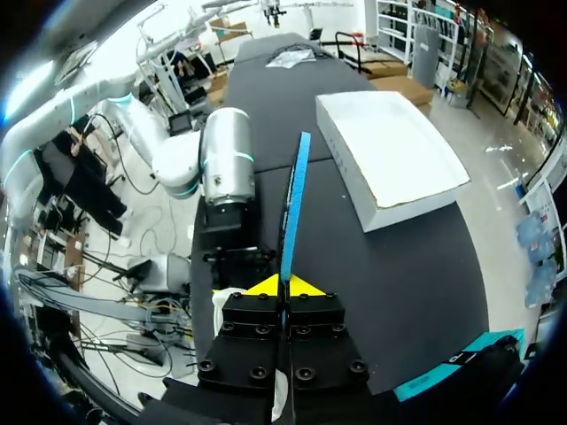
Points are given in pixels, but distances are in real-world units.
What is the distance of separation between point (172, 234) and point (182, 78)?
3.778 m

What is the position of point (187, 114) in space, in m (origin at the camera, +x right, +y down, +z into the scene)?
(-0.920, -0.887, 1.436)

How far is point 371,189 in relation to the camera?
0.296 m

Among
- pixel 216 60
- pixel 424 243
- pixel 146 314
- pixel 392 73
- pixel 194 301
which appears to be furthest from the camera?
pixel 216 60

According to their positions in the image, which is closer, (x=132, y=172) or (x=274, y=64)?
(x=274, y=64)

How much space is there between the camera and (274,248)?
0.386 metres

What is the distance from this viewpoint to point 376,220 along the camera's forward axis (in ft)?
1.047

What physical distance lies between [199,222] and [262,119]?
16.37 inches

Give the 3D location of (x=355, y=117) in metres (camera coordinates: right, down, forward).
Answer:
(0.224, -0.291, 0.517)

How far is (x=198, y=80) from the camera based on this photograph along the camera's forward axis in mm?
3207

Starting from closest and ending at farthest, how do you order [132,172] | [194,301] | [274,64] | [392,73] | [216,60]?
[194,301], [274,64], [392,73], [132,172], [216,60]

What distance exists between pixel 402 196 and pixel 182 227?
1523mm

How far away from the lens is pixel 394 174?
0.414 meters

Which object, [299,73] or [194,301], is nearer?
[194,301]

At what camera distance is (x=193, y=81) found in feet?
10.608

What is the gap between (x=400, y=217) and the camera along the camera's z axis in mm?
335

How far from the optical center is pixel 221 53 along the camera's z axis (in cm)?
307.0

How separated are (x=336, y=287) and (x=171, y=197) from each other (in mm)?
1746

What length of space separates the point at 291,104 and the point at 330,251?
55.0cm

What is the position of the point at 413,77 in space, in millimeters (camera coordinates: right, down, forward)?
(2084, -2135, 1937)

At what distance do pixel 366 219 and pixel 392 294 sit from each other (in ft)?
0.533

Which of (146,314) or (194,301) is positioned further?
(146,314)

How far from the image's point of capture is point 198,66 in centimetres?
292.6
